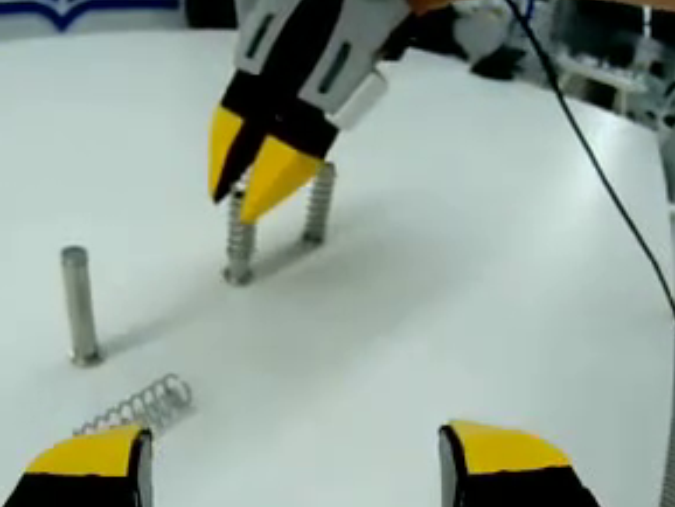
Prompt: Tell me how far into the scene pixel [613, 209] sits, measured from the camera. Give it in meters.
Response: 0.556 m

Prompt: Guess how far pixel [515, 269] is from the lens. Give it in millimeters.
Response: 370 mm

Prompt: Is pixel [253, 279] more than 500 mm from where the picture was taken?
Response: no

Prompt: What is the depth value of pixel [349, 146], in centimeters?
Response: 54.8 cm

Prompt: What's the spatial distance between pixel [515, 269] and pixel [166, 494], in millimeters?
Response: 297 mm

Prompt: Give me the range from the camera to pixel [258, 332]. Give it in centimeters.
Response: 25.5 cm

